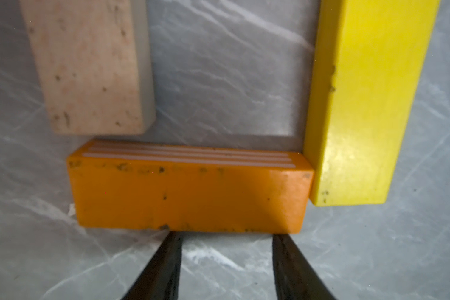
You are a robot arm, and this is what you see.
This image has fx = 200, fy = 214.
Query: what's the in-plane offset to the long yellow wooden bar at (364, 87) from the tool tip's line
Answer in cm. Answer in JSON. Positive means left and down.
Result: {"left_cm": -4.4, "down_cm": -6.8}
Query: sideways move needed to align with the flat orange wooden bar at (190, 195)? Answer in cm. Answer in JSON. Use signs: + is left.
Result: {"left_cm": 1.4}
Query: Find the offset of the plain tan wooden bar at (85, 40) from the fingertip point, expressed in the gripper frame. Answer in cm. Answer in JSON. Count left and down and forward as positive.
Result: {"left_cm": 4.0, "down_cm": -8.2, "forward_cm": -0.2}
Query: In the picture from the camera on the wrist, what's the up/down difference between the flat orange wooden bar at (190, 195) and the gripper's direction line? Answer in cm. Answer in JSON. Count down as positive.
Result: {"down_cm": -3.3}
